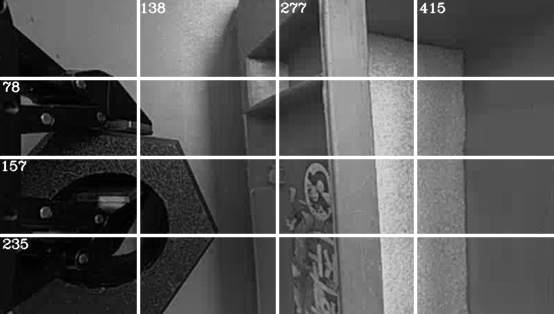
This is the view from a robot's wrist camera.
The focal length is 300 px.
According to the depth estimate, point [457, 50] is 10.9 inches from the camera.
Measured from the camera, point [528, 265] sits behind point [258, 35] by 3.0 inches.
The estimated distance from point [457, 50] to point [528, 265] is 7.6 inches.
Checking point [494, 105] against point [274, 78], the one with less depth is point [274, 78].
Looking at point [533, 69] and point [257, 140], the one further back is point [533, 69].
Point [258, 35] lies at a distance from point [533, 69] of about 8.6 inches.
